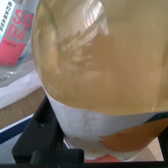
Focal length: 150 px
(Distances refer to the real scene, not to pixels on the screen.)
How distant is the point at <14, 61> from the point at <3, 37>?
approx 40 mm
Is the point at <2, 19> farther from the camera than the point at <13, 114>, or is it the other way around?
My answer is the point at <13, 114>.
Checking: how far is the point at <10, 97> from my camera right now?
About 195 mm from the camera.
Distance to the point at <14, 61> exceeds distance to the point at <11, 99> by how much?
By about 38 mm.
What's the depth of the point at <3, 37> in this frame?
Close to 207 mm.
Checking: how far is the point at <42, 125> from my camera right now?
82 mm or so.
So how far is the point at <10, 97> from the point at <11, 99>?
Roughly 5 mm in a straight line.
